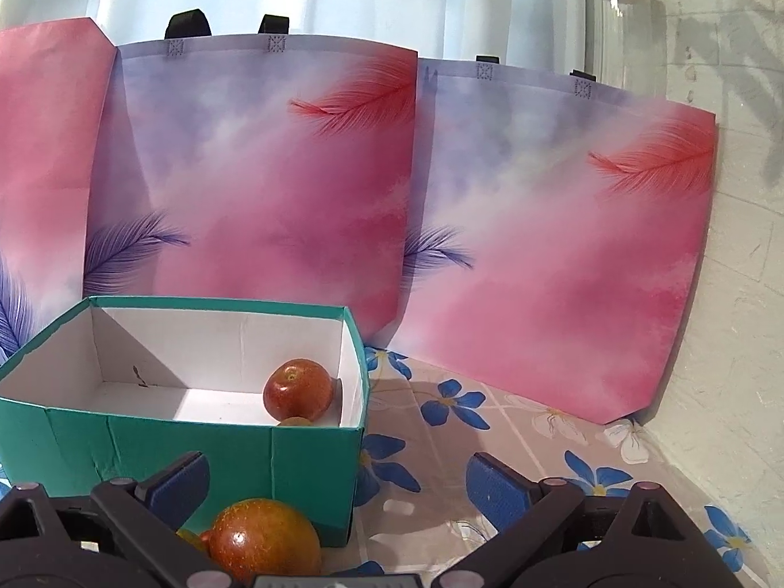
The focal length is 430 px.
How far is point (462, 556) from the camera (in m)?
0.290
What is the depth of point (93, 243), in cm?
46.0
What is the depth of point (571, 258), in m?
0.435
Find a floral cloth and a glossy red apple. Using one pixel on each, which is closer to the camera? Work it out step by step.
Floral cloth: pixel (430, 502), depth ≈ 34.1 cm
Glossy red apple: pixel (299, 387), depth ≈ 40.8 cm
Depths: 34.1 < 40.8
Answer: floral cloth
